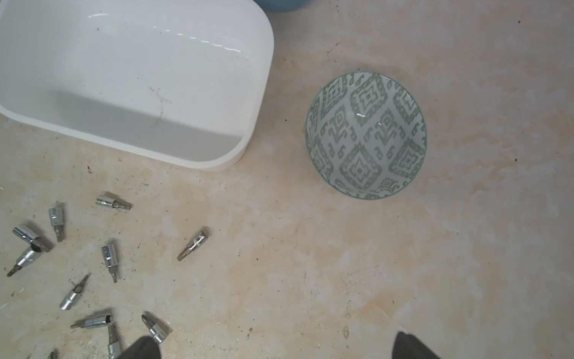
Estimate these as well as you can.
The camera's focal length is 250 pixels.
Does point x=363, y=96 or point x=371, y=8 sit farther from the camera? point x=371, y=8
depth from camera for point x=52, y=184 ~267 millimetres
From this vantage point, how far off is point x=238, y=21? ~279 millimetres
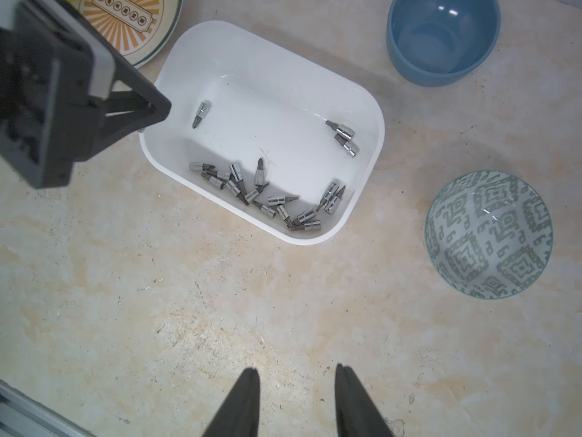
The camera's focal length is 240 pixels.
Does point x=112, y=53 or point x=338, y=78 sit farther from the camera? point x=338, y=78
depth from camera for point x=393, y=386 ~279 millimetres
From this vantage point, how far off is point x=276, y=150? ~322 millimetres
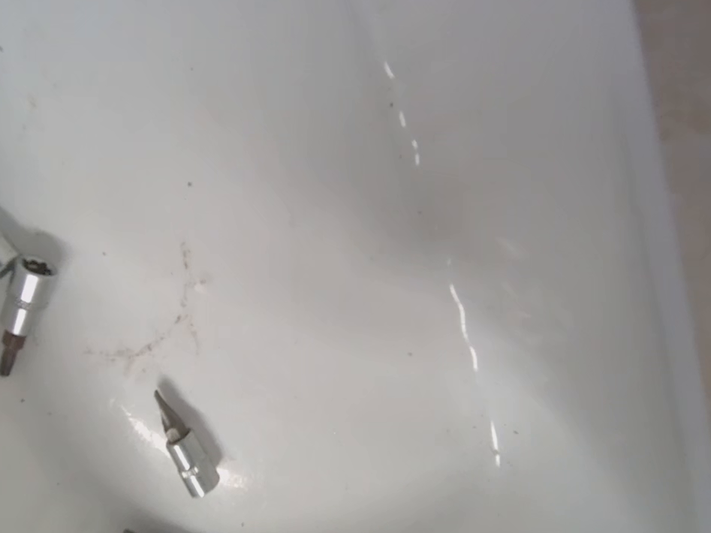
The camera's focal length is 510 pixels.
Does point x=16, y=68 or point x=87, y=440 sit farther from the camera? point x=87, y=440
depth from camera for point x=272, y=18 ~136 millimetres
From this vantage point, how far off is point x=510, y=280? ~166 millimetres
